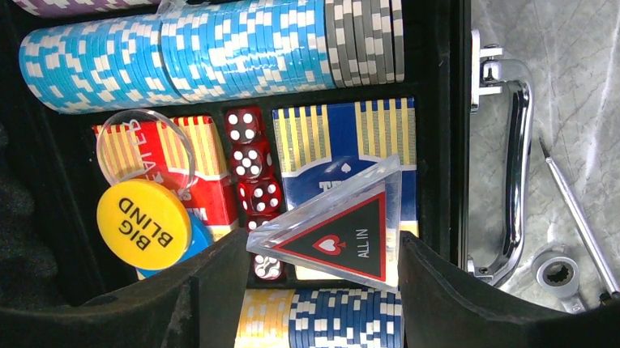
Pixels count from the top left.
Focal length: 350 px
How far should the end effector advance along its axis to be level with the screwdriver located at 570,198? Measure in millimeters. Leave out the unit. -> 33
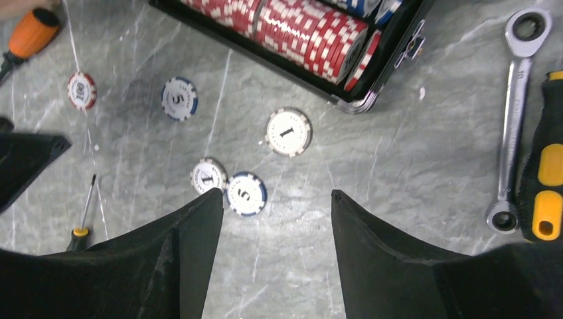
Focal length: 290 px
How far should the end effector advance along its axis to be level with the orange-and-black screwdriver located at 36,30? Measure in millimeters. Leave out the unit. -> 206
